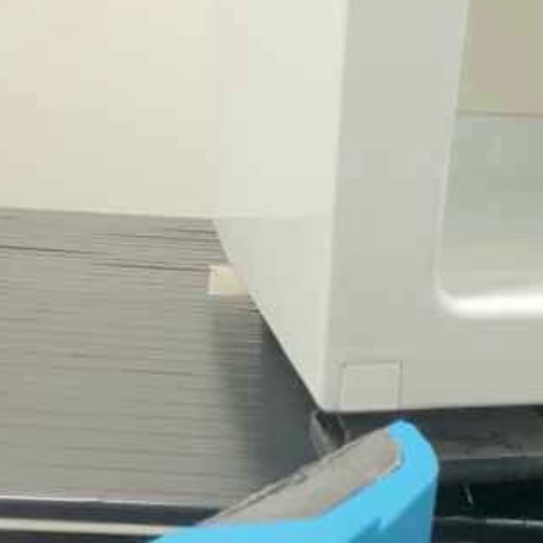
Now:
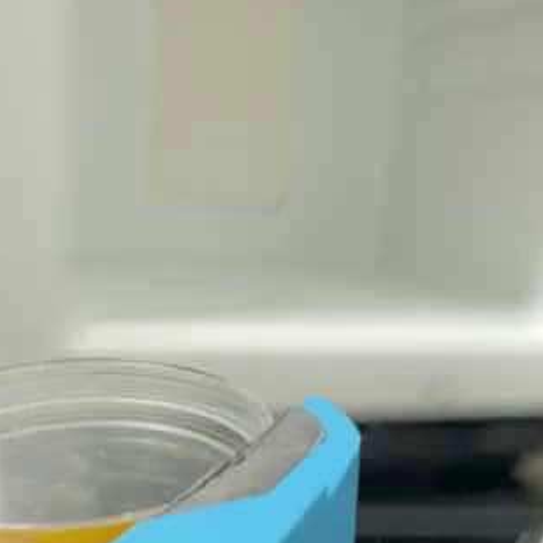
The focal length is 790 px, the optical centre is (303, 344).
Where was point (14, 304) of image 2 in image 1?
[381, 272]
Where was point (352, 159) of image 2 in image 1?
out of view
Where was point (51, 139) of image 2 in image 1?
[444, 63]
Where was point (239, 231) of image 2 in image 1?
[498, 153]
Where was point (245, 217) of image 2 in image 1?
[505, 136]
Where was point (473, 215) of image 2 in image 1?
out of view
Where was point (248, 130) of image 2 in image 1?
[517, 32]
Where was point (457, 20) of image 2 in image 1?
out of view
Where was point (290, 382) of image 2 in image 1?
out of view
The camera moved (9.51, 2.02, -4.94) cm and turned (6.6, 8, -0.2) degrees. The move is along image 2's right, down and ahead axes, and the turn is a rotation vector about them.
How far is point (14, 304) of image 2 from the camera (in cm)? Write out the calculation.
Match in image 1: (381, 272)
Lens distortion: small
With the camera's turn undone = (381, 272) rotated by (-6.6, -8, 0.2) degrees = (270, 364)
Disparity in x = 270 - 14 = 256 px
Pixels from centre = 270 - 303 = -33 px
Depth = (focal length · move right - pixels from centre · move ahead) / disparity = (790 · 9.51 - (-33) · (-4.94)) / 256 = (7512.9 - 163.02) / 256 = 7349.88 / 256 = 28.7 cm
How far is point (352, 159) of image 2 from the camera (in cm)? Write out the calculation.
Match in image 1: out of view, so can't triangulate
Estimated depth ≈ 56.3 cm
